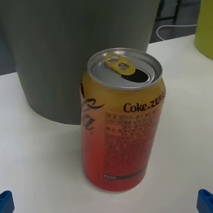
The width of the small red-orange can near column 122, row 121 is 6 centimeters.
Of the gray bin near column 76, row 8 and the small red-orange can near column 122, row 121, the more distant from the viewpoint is the gray bin.
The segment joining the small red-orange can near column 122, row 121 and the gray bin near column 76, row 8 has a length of 11 centimeters.
